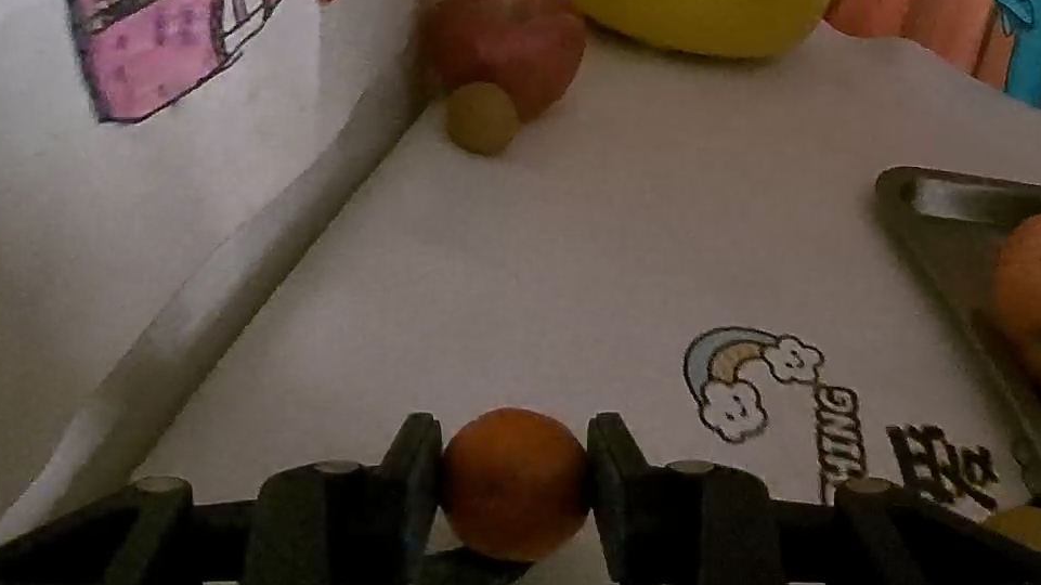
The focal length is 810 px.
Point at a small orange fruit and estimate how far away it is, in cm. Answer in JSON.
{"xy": [514, 496], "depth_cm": 13.6}
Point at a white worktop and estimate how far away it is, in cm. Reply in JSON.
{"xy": [614, 231], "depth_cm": 29.8}
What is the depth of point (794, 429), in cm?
22.3
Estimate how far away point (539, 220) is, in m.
0.297
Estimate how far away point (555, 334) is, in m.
0.246
